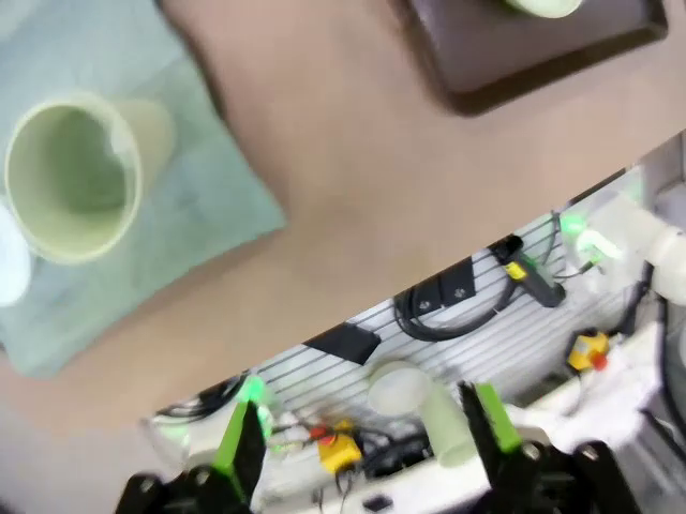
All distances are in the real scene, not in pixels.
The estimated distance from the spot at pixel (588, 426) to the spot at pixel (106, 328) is 95.9 cm.
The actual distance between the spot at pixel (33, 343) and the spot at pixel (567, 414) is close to 93.8 cm.
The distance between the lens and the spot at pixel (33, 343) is 34.0 cm.
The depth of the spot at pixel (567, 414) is 69.0 cm.
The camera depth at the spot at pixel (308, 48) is 30.3 cm.
